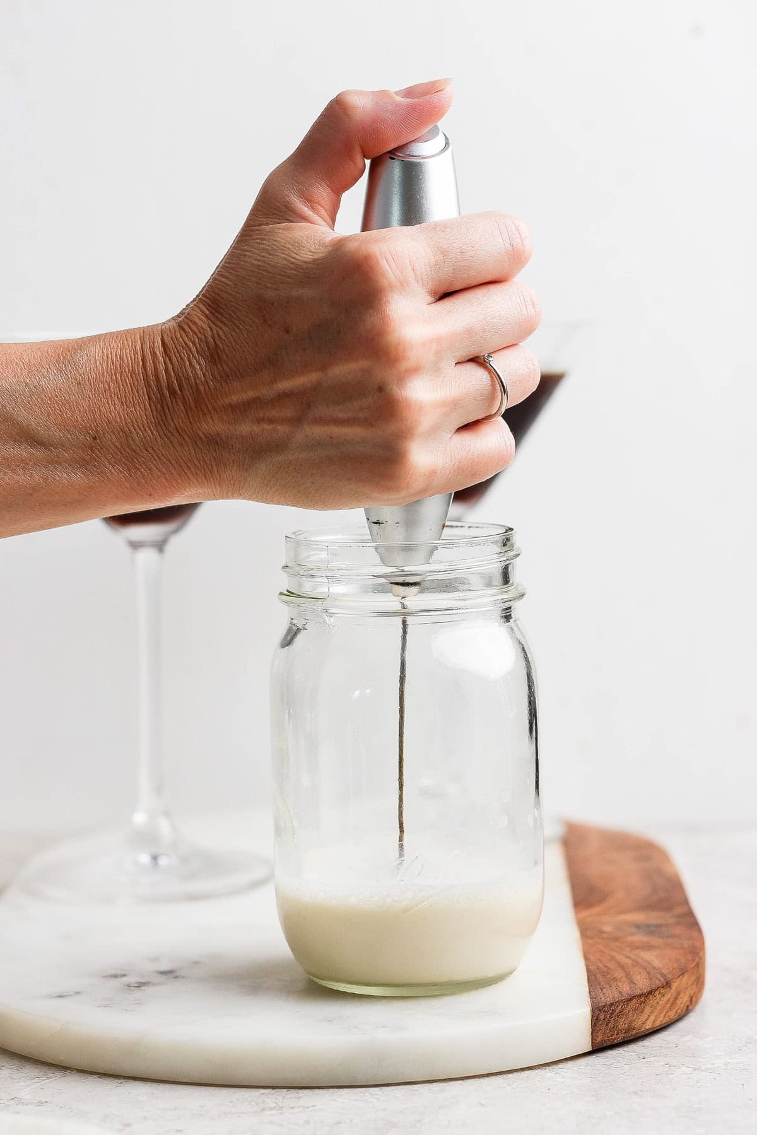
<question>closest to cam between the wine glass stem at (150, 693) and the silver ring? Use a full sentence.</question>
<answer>Of the two, the wine glass stem at (150, 693) and the silver ring, the one nearest the camera is the silver ring.</answer>
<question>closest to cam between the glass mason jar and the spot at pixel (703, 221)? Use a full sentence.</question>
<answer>Of the two, the glass mason jar and the spot at pixel (703, 221), the one nearest the camera is the glass mason jar.</answer>
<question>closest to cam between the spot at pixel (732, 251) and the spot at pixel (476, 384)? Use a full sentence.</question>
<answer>Of the two, the spot at pixel (732, 251) and the spot at pixel (476, 384), the one nearest the camera is the spot at pixel (476, 384).</answer>
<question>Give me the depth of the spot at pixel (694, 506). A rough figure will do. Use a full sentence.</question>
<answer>The z-distance from the camera to the spot at pixel (694, 506) is 77 cm.</answer>
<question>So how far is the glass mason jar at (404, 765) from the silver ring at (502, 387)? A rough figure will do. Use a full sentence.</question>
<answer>The 3D distance between the glass mason jar at (404, 765) and the silver ring at (502, 387) comes to 11 cm.</answer>
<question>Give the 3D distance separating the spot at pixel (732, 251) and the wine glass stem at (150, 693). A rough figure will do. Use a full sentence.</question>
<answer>distance from the spot at pixel (732, 251) to the wine glass stem at (150, 693) is roughly 30 cm</answer>
